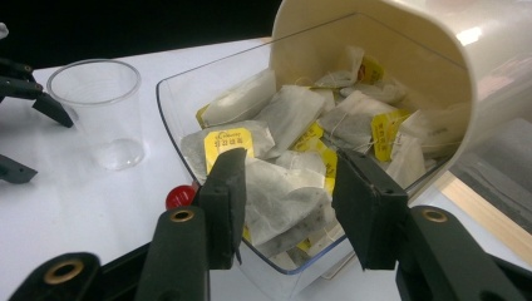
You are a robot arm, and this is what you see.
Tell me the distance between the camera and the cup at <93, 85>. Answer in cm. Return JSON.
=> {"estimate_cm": 25.9}
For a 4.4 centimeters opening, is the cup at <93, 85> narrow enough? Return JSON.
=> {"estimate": false}
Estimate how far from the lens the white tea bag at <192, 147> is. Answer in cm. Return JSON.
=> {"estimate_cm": 16.6}
